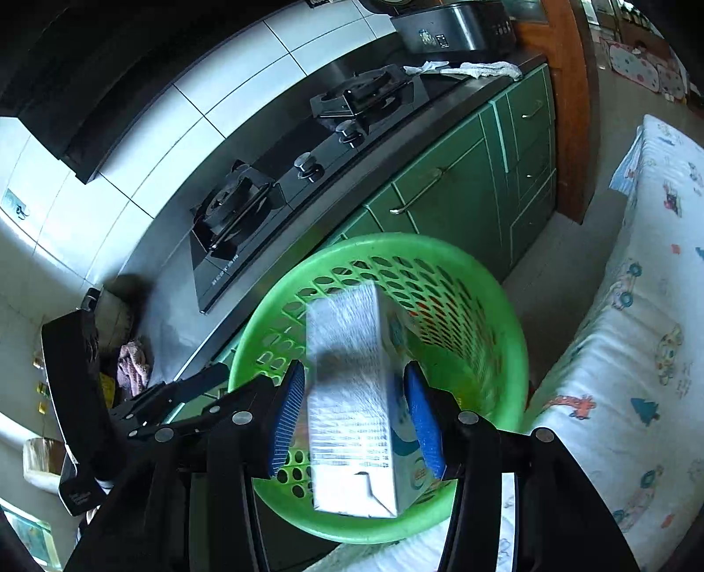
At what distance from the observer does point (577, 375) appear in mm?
129

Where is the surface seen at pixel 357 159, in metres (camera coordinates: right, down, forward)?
(0.010, -0.235, 0.412)

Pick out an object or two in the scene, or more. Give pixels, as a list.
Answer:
- table (650, 351)
- milk carton (352, 405)

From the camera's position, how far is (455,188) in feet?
1.61

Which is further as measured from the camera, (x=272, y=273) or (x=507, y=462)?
(x=272, y=273)

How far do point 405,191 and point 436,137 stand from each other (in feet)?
0.39

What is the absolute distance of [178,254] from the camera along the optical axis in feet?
2.15

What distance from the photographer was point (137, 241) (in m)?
0.64

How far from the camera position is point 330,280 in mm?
300

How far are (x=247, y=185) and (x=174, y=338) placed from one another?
34.4 cm

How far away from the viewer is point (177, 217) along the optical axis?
67.3cm

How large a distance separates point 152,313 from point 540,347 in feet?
3.94

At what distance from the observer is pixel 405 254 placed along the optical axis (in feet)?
0.80

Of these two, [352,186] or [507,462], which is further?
[352,186]

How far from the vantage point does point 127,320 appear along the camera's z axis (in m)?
0.60

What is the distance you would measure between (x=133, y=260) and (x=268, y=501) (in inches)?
33.14

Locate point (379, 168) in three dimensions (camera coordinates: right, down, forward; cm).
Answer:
(4.4, -20.1, 38.0)

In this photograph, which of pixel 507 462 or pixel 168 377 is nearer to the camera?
pixel 507 462
